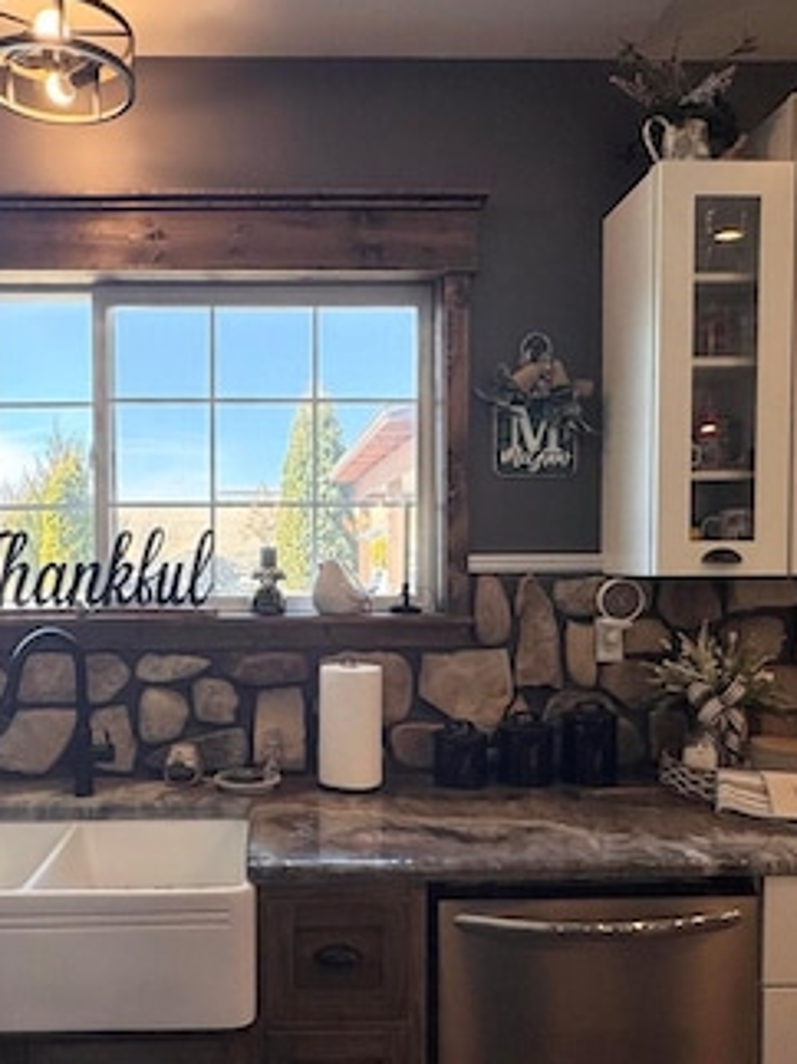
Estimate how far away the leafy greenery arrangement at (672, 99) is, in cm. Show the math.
Edge pixels: (608, 78), (738, 78)
True span ≈ 30.6 cm
Span in pixels = 738 - 608 = 130 px
Focal length ≈ 870 px
Distance from the camera = focal length × true span / span in pixels = 870 × 30.6 / 130 = 204.8 cm
